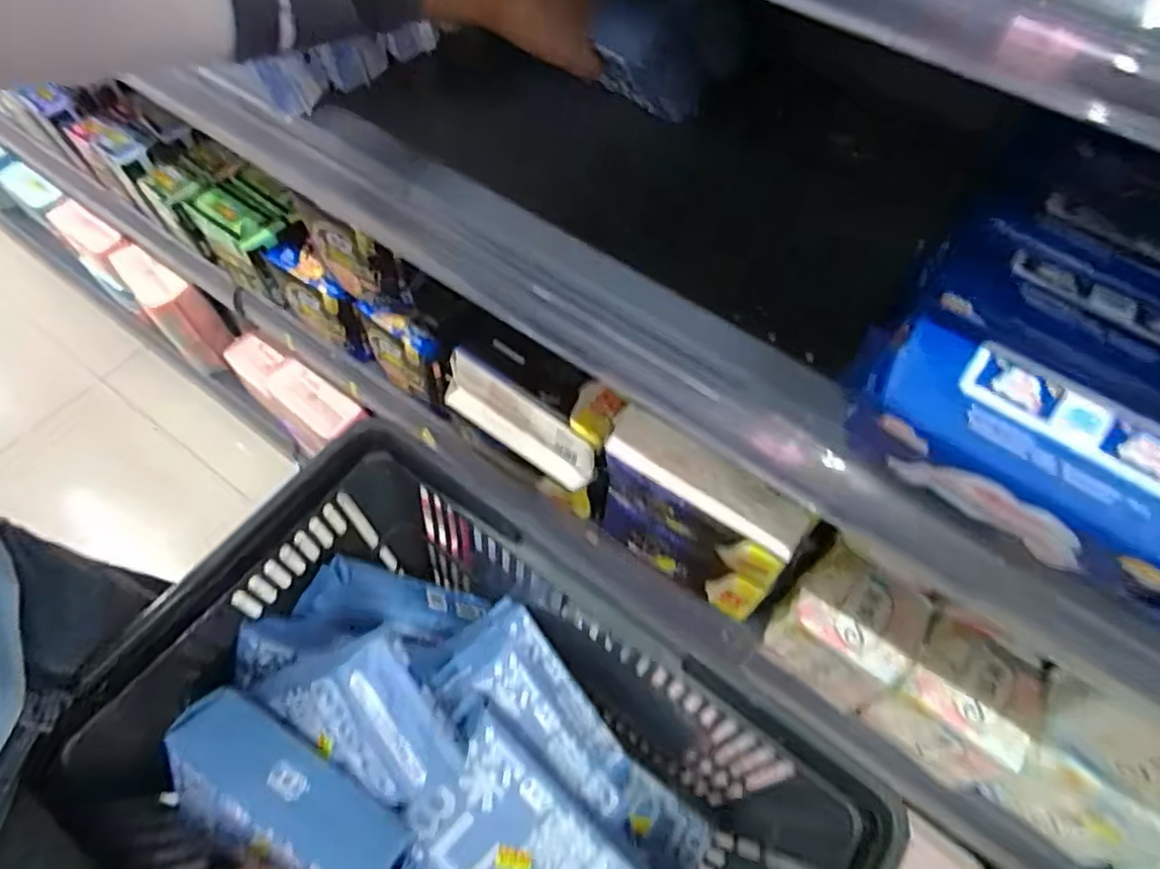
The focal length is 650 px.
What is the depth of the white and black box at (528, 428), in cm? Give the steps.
Endpoints: (451, 373), (593, 472)
Real size ≈ 16.2 cm
Size in the image = √((593 - 451)² + (472 - 373)²) = 173 px
Depth = focal length · real size / size in the image = 650 · 16.2 / 173 = 60.9 cm
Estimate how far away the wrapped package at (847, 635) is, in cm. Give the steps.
Endpoints: (793, 587), (909, 671)
Real size ≈ 12.9 cm
Size in the image = √((909 - 793)² + (671 - 587)²) = 143 px
Depth = focal length · real size / size in the image = 650 · 12.9 / 143 = 58.6 cm
